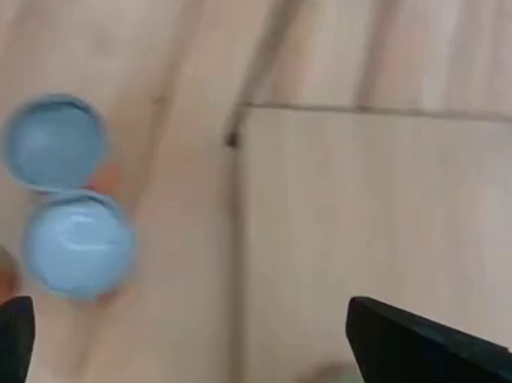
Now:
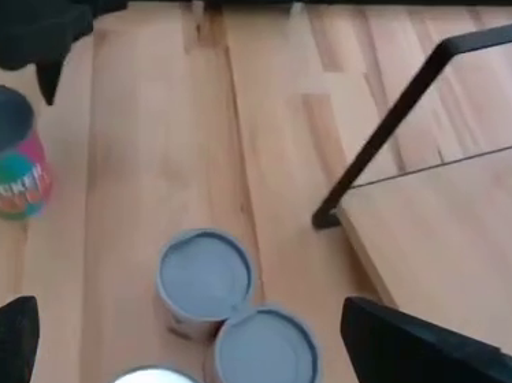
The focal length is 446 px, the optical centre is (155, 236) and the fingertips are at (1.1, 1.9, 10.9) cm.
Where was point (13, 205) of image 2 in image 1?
out of view
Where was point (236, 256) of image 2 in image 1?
[95, 135]
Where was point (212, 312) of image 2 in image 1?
[46, 182]
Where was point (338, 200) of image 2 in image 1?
[244, 118]
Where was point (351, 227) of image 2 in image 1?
[244, 155]
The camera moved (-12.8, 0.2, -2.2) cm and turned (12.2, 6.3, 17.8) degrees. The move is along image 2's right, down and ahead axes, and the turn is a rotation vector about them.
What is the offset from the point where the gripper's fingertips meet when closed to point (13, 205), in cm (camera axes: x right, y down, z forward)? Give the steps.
Match in image 1: out of view, so can't triangulate
Estimated depth ≈ 34.2 cm
Right of the camera = (x - centre x) · depth / focal length = (13 - 155) · 34.2 / 446 = -10.9 cm
Down from the camera = (y - centre y) · depth / focal length = (205 - 236) · 34.2 / 446 = -2.4 cm
Offset = (right, down, depth) - fingertips = (-10.9, -2.4, 34.2) - (1.1, 1.9, 10.9) = (-12.0, -4.3, 23.3) cm
If I closed now, would that point be between the fingertips? no
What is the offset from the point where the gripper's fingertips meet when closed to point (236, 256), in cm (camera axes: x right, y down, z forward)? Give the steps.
Match in image 1: (95, 135)
Lens distortion: small
With the camera's turn undone = (95, 135) rotated by (-12.2, -6.3, -17.8) degrees = (33, 260)
Shift in x = 33 - 236 = -203 px
Pixels from centre = 33 - 155 = -122 px
Depth = (focal length · move right - pixels from centre · move ahead) / shift = (446 · (-12.8) - (-122) · (-2.2)) / (-203) = (-5708.8 - 268.4) / (-203) = -5977.2 / (-203) = 29.4 cm
Right of the camera = (x - centre x) · depth / focal length = (236 - 155) · 29.4 / 446 = 5.3 cm
Down from the camera = (y - centre y) · depth / focal length = (256 - 236) · 29.4 / 446 = 1.3 cm
Offset = (right, down, depth) - fingertips = (5.3, 1.3, 29.4) - (1.1, 1.9, 10.9) = (4.2, -0.6, 18.5) cm
If I closed now, would that point be between the fingertips? no
